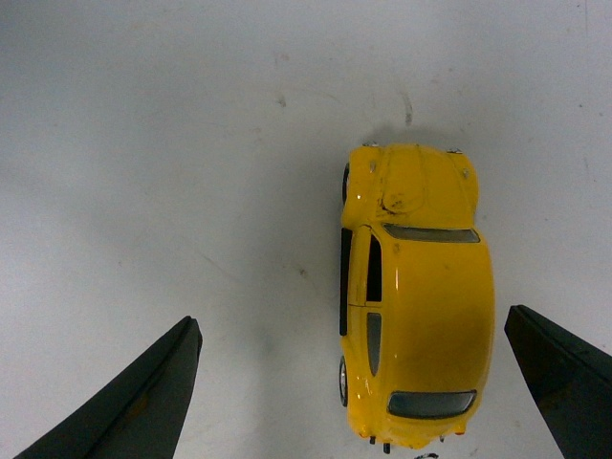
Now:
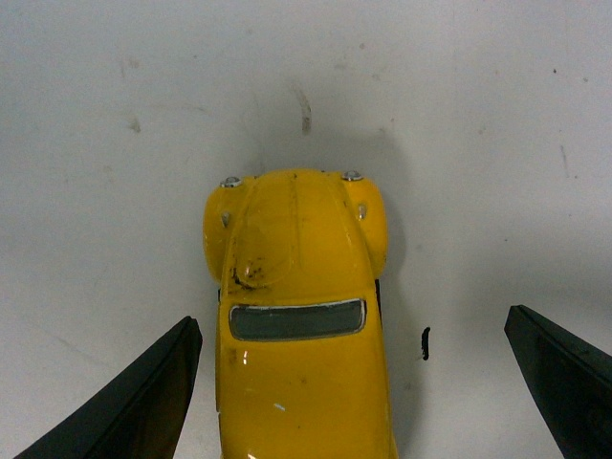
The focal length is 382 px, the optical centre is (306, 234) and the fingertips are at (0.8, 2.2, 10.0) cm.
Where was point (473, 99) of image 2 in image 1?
[525, 117]
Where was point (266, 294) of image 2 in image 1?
[405, 218]
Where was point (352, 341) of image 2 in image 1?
[476, 247]
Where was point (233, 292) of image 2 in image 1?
[380, 215]
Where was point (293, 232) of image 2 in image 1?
[423, 179]
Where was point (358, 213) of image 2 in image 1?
[463, 175]
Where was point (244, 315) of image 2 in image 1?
[392, 228]
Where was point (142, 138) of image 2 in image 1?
[287, 111]
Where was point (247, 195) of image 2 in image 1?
[386, 152]
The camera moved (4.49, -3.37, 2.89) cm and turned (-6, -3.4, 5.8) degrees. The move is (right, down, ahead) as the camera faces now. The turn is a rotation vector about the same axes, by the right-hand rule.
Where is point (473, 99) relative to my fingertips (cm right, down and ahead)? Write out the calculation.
In image 1: (525, 117)
Lens distortion: small
Without the rotation = (525, 117) rotated by (6, 3.4, -5.8) degrees = (550, 41)
Disparity in x = 550 − 473 = 77 px
Pixels from centre = 550 − 306 = 244 px
Depth = (focal length × move right − pixels from centre × move ahead) ÷ disparity = (382 × 4.49 − 244 × 2.89) ÷ 77 = (1715.18 − 705.16) ÷ 77 = 1010.02 ÷ 77 = 13.1 cm
Right of the camera = (x − centre x) × depth ÷ focal length = (473 − 306) × 13.1 ÷ 382 = 5.7 cm
Down from the camera = (y − centre y) × depth ÷ focal length = (99 − 234) × 13.1 ÷ 382 = -4.6 cm
Offset = (right, down, depth) − fingertips = (5.7, -4.6, 13.1) − (0.8, 2.2, 10.0) = (4.9, -6.8, 3.1) cm
Between the fingers? no
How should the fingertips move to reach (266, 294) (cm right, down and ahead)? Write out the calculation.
In image 1: (405, 218)
Lens distortion: small
Without the rotation = (405, 218) rotated by (6, 3.4, -5.8) degrees = (427, 166)
Disparity in x = 427 − 266 = 161 px
Pixels from centre = 427 − 306 = 121 px
Depth = (focal length × move right − pixels from centre × move ahead) ÷ disparity = (382 × 4.49 − 121 × 2.89) ÷ 161 = (1715.18 − 349.69) ÷ 161 = 1365.49 ÷ 161 = 8.5 cm
Right of the camera = (x − centre x) × depth ÷ focal length = (266 − 306) × 8.5 ÷ 382 = -0.9 cm
Down from the camera = (y − centre y) × depth ÷ focal length = (294 − 234) × 8.5 ÷ 382 = 1.3 cm
Offset = (right, down, depth) − fingertips = (-0.9, 1.3, 8.5) − (0.8, 2.2, 10.0) = (-1.7, -0.9, -1.5) cm
Between the fingers? maybe
